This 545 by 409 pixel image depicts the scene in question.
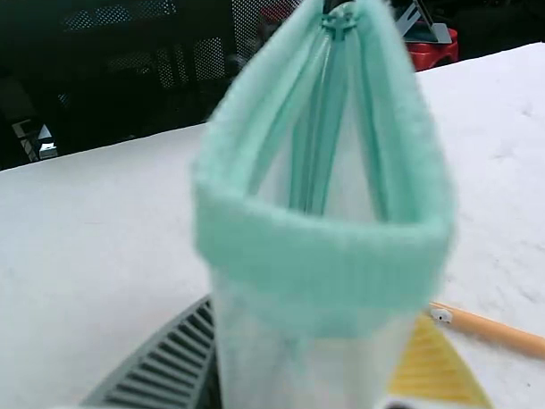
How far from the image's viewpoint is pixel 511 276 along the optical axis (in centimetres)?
29.6

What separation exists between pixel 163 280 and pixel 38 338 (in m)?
0.088

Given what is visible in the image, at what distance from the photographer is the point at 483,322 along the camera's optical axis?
0.261 metres

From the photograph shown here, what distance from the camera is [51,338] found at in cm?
27.0

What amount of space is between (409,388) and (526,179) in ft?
1.143

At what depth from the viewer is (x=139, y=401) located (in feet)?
0.339

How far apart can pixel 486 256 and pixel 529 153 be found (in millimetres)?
172

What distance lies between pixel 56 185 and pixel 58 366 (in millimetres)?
205

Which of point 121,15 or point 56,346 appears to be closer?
point 56,346

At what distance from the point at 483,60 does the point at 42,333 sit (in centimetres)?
65.0

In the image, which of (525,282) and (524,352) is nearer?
(524,352)

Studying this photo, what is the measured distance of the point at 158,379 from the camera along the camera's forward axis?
0.369 feet

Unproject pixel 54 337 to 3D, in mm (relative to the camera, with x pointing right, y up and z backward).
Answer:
(-147, -89, -272)

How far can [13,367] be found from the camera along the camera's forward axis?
0.256m

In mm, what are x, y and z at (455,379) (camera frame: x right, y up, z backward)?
(52, -49, -114)

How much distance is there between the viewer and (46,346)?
26.7 cm

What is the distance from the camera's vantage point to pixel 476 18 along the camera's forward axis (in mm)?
1760

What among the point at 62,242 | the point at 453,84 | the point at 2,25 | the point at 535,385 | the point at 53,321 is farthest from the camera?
the point at 453,84

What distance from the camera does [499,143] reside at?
1.424ft

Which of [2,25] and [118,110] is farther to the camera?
[118,110]

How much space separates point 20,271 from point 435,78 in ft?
1.772

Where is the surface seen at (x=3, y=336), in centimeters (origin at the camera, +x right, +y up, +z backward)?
(-18.4, -9.0, -27.4)

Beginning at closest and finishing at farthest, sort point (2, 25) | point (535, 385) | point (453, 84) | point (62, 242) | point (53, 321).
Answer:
point (535, 385), point (53, 321), point (62, 242), point (2, 25), point (453, 84)
